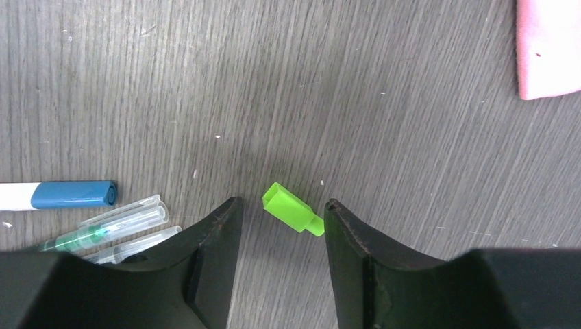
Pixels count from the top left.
To approach the bright green cap near (285, 205) from the side away from the blue cap near (57, 195), do I come in from the right or left, in the camera view?
Right.
To slide the blue cap near (57, 195) toward the centre of the photo, which side of it should I push, left or right?
Left.
